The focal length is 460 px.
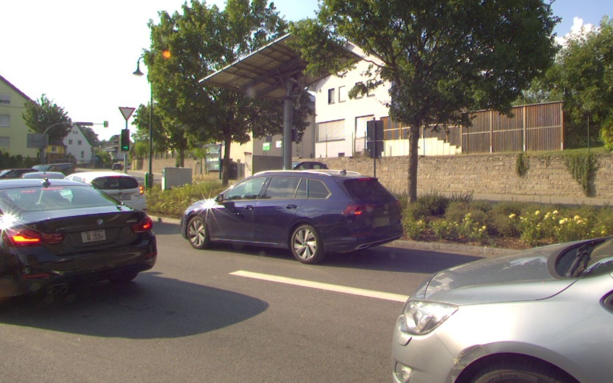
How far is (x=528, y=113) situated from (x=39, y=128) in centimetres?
5402

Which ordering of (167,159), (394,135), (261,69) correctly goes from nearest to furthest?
(261,69)
(394,135)
(167,159)

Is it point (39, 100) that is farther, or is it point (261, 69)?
point (39, 100)

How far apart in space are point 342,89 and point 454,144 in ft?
48.5

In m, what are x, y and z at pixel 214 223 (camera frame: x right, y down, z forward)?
(-1.68, 0.56, 8.88)

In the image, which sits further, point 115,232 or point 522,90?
point 522,90

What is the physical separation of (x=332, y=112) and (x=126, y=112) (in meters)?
20.7

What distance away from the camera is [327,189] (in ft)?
24.5

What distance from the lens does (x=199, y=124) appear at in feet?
61.5

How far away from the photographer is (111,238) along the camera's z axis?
5586 millimetres

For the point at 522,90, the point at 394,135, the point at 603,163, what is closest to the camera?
the point at 522,90

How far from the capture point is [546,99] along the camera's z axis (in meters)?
24.4

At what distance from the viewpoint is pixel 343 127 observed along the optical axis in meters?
41.3

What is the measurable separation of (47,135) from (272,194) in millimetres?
52636

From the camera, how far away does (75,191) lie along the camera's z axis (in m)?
6.94

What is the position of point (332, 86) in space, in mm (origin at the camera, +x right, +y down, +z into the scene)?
(2404, -9295, 42373)

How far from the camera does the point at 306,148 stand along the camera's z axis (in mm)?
58570

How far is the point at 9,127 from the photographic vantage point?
210ft

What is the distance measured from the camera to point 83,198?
20.2ft

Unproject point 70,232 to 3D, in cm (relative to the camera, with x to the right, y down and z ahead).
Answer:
(-250, 41, 530)

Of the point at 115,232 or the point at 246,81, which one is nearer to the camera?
the point at 115,232

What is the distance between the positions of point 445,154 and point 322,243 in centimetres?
2382

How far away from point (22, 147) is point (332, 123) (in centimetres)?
4521
